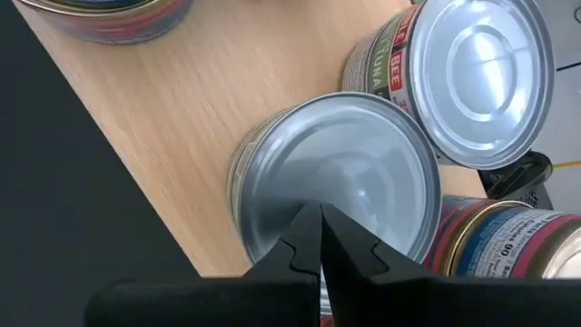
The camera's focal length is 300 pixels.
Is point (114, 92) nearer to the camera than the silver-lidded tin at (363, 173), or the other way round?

the silver-lidded tin at (363, 173)

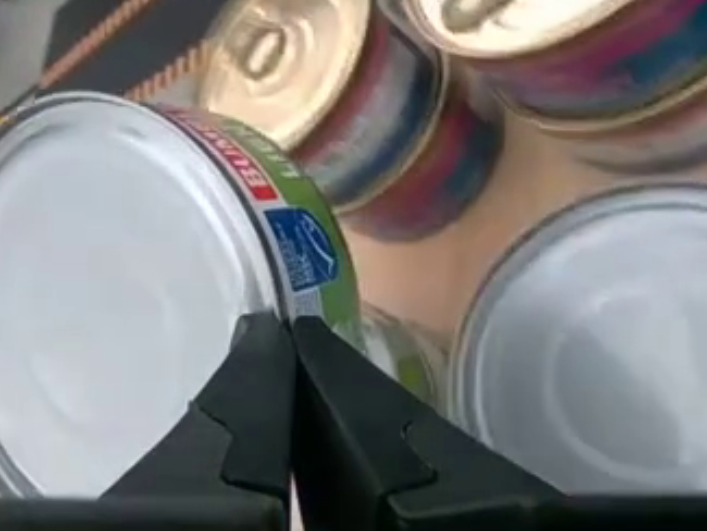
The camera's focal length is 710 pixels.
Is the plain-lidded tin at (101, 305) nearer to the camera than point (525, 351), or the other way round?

the plain-lidded tin at (101, 305)

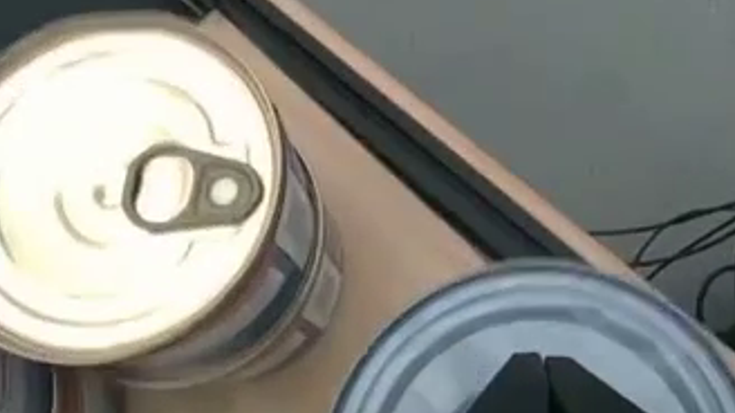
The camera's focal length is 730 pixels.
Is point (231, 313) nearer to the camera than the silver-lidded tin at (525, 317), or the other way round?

the silver-lidded tin at (525, 317)

